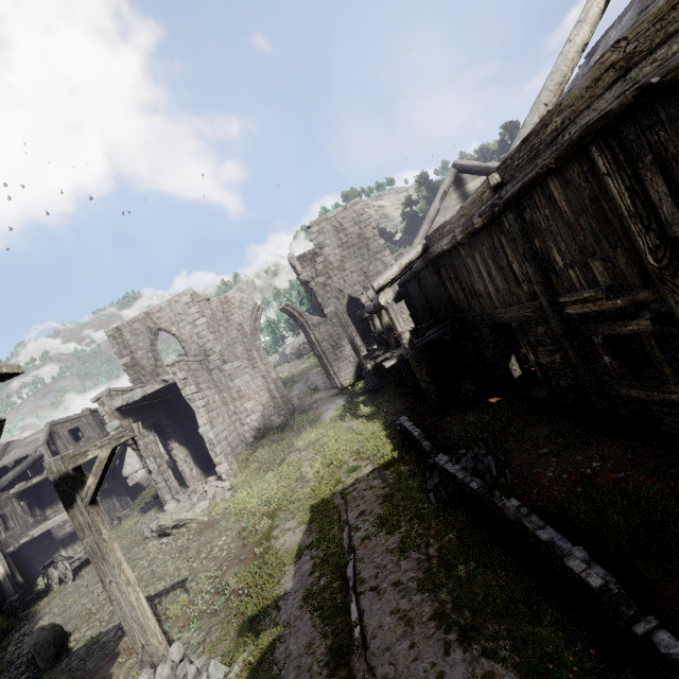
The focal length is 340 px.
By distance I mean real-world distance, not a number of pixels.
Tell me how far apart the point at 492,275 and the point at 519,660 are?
7499mm

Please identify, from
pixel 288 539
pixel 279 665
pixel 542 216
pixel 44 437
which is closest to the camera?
pixel 279 665

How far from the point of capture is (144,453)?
659 inches

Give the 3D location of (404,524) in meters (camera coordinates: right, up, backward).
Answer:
(1.37, -3.90, -7.14)

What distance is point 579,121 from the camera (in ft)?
15.8

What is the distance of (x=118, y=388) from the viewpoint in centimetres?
1728

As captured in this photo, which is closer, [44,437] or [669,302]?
[669,302]

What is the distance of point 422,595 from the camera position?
5352mm

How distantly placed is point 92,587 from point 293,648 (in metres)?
12.7

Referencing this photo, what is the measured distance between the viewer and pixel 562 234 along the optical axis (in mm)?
6051

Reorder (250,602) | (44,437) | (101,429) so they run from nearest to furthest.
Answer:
(250,602) < (44,437) < (101,429)

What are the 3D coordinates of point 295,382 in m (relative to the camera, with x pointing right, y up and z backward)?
(-4.36, -4.26, -33.66)

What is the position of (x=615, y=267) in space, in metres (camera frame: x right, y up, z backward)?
(4.41, 1.14, -5.41)

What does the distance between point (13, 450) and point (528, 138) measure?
1187 inches

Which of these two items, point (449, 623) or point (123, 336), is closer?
point (449, 623)

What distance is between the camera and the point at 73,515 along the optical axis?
17.4 ft

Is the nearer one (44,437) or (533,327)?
(533,327)

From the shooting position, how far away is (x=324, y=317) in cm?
2572

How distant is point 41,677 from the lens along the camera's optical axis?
8.92 metres

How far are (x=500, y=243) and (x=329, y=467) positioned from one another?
29.1 feet

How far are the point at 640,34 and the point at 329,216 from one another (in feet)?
68.7

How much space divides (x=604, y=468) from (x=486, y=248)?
5.33 metres

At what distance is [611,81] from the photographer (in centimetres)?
426
